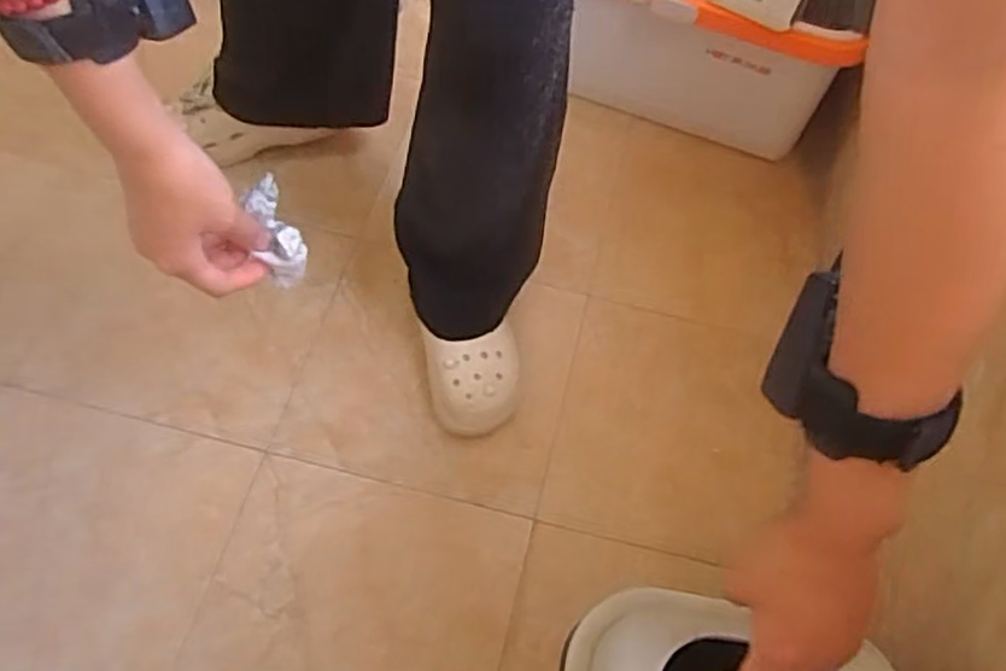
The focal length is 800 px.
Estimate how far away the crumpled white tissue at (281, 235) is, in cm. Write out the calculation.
Edges: (250, 188), (296, 282)
True size ≈ 6.8 cm
Size in pixels = √((296 − 250)² + (282 − 188)²) = 105 px
Depth = focal length × true size ÷ size in pixels = 800 × 6.8 ÷ 105 = 51.8 cm
